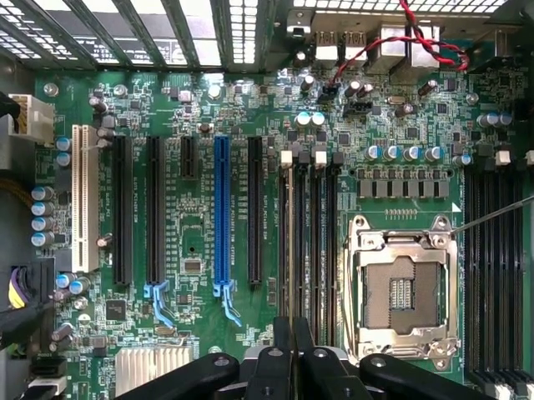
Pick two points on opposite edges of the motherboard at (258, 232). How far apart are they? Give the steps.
Real span ~ 27.9 cm
Endpoints: (33, 236), (475, 230)
Span in pixels = sqrt((475 - 33)**2 + (236 - 230)**2) = 442 px
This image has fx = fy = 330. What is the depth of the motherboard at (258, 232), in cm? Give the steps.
Distance = focal length * real span / span in pixels = 330 * 27.9 / 442 = 20.8 cm
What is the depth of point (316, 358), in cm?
10.1
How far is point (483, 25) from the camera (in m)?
0.190
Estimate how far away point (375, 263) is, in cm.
21.3
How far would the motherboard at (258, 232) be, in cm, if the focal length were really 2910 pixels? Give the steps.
Distance = focal length * real span / span in pixels = 2910 * 27.9 / 442 = 183.7 cm
